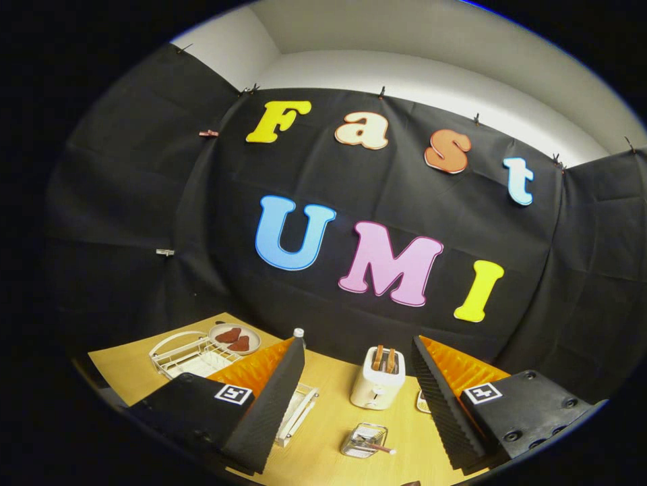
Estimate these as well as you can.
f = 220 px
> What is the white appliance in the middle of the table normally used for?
Toasting bread
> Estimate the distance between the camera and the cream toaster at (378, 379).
I'd say 44.3 cm.
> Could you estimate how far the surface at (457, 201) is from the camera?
72.4 cm.
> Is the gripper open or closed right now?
The gripper is open, with a wide gap between its two fingers.
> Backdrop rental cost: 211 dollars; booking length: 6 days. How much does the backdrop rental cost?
The backdrop rental costs 211 dollars.
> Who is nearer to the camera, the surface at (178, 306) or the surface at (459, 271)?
It's the surface at (459, 271).
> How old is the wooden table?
I can't tell the table's age from a photo.
